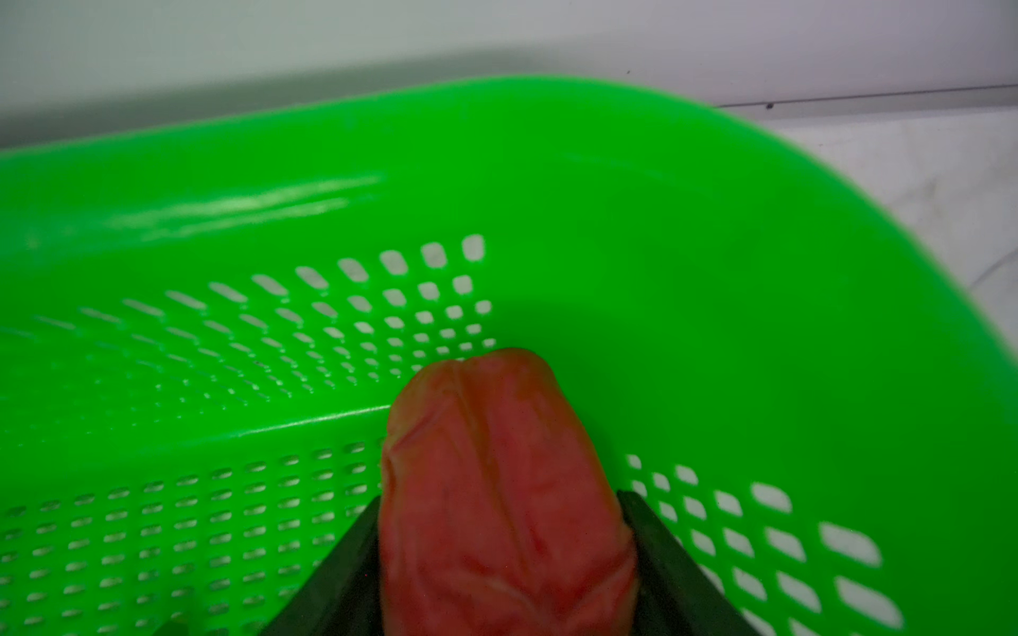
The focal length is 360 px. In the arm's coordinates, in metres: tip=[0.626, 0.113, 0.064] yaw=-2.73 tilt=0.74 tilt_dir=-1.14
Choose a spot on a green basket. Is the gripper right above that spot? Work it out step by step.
Green basket: at (242, 268)
Going straight down, the gripper lands at: (499, 512)
Error right in the image ~ -0.043 m
Error up in the image ~ 0.046 m
Image right, in the arm's axes = (cos(yaw), sin(yaw)) = (cos(-2.73), sin(-2.73)) = (-0.916, -0.400)
Image up, in the arm's axes = (-sin(yaw), cos(yaw)) = (0.400, -0.916)
Move = error right * image right + error up * image up = -0.043 * (-0.916, -0.400) + 0.046 * (0.400, -0.916) = (0.058, -0.025) m
New position = tip + move = (0.626, 0.113) + (0.058, -0.025) = (0.684, 0.088) m
Length of the move = sqrt(0.058**2 + (-0.025)**2) = 0.063 m
Lined up (within 0.02 m)? 0.063 >= 0.02, so no
